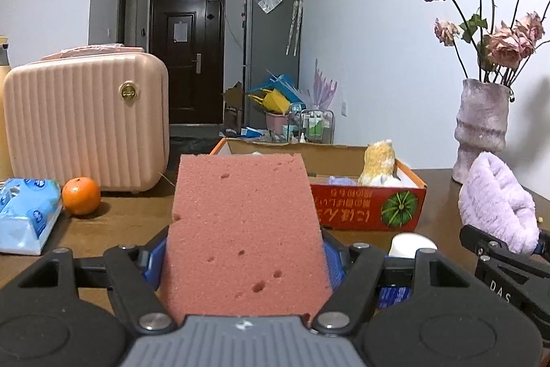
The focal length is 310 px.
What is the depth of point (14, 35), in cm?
216.0
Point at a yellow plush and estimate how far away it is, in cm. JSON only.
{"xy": [378, 162], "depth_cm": 48.1}
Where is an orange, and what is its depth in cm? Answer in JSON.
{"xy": [81, 196], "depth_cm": 40.8}
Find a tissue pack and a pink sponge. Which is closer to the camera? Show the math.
Tissue pack: pixel (18, 215), depth ≈ 29.3 cm
Pink sponge: pixel (243, 232), depth ≈ 12.6 cm
Comparison: 12.6 < 29.3
Closer: pink sponge
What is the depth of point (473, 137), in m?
0.54
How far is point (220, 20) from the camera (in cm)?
447.6
